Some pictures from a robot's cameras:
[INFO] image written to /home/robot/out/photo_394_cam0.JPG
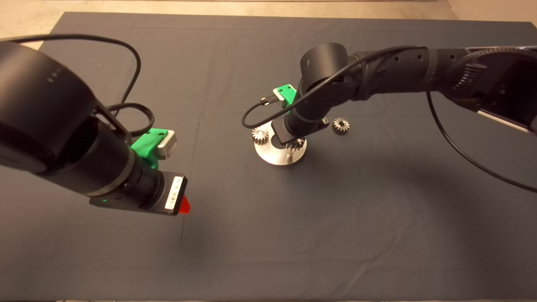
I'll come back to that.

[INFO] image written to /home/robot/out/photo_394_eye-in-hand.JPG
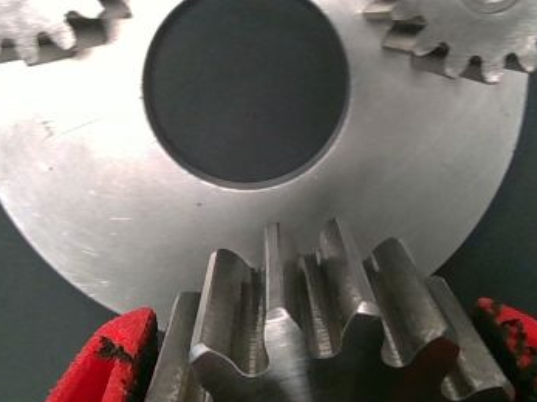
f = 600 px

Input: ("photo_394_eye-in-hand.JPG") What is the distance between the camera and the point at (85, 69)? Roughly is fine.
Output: Approx. 139 mm.
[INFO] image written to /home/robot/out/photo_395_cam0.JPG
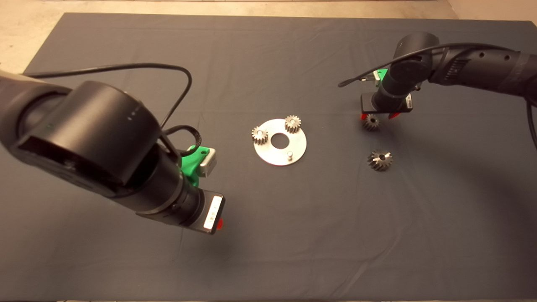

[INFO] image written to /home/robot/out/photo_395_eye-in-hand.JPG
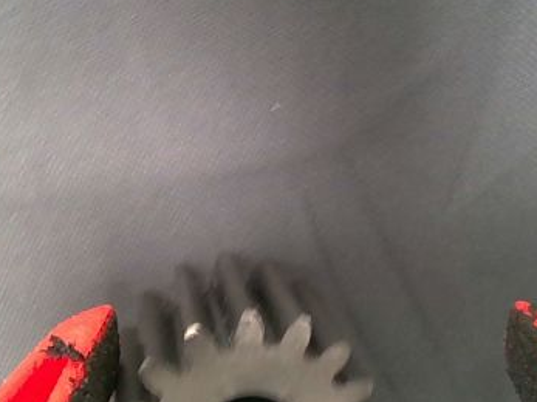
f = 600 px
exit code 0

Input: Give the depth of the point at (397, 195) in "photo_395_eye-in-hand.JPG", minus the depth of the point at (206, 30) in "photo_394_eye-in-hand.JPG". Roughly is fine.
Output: -21 mm.
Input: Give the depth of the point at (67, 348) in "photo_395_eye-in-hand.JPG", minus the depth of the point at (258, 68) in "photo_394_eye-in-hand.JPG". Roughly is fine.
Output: -66 mm.
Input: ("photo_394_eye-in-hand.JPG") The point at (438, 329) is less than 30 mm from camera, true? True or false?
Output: False.
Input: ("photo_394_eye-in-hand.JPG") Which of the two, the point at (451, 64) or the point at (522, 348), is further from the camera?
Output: The point at (451, 64).
